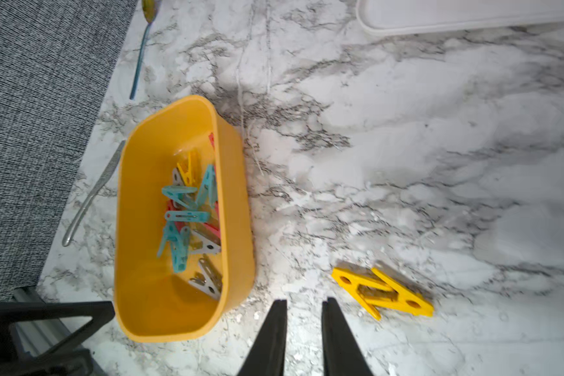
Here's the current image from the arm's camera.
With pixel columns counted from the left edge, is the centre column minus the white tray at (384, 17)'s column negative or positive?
negative
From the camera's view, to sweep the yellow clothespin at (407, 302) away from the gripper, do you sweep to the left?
no
